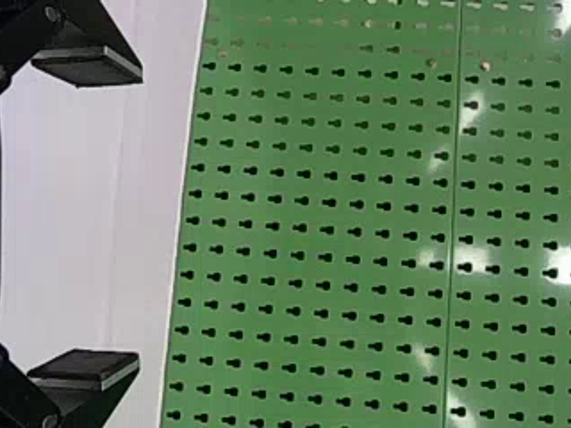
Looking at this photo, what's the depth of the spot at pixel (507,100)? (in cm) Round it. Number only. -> 67
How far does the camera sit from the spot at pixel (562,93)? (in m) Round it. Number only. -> 0.66
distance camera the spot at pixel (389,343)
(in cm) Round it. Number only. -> 66
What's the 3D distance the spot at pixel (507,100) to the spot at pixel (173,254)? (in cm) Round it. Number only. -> 67
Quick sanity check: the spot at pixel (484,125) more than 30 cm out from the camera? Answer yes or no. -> yes
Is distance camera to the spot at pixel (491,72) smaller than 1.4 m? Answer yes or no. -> yes
